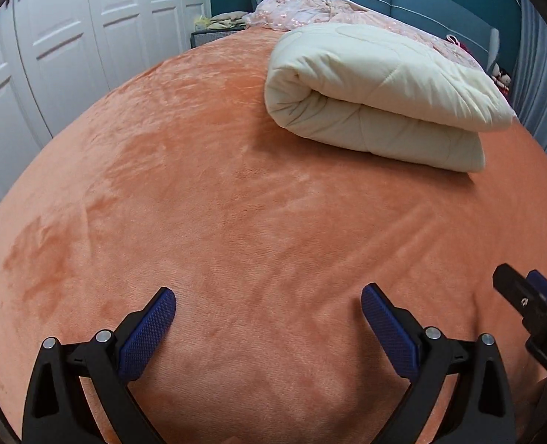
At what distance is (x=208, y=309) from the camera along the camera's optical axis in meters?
0.108

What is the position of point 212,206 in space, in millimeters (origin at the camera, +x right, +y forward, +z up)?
(-41, 150, 11)

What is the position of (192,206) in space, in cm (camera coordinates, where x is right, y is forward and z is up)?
(-5.5, 14.9, 1.0)

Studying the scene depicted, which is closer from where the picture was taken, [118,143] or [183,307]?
[183,307]

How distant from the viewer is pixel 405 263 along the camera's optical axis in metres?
0.129

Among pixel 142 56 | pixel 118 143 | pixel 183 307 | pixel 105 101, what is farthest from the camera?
pixel 142 56

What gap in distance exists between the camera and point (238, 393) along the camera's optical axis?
83 millimetres

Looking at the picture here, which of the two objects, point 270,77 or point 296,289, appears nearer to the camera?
point 296,289

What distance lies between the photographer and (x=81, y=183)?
0.159 m

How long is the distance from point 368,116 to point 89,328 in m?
0.253

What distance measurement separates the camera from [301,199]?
0.158m

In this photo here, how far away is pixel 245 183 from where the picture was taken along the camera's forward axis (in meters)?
0.165

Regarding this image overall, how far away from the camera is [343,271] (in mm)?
126

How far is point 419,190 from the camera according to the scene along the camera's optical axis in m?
0.170

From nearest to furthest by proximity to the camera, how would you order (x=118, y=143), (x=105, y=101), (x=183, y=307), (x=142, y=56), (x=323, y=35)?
(x=183, y=307) → (x=323, y=35) → (x=118, y=143) → (x=105, y=101) → (x=142, y=56)

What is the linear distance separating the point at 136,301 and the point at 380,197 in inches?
7.07

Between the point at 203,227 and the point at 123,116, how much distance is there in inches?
9.39

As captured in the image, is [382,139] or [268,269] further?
[382,139]

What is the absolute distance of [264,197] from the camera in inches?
6.20

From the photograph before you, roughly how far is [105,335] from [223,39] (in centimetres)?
90.4

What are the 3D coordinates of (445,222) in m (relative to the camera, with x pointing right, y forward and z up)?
(0.143, 0.151, 0.000)

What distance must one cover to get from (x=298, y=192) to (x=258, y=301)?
0.082 metres

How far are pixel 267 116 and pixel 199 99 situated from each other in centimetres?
10.5
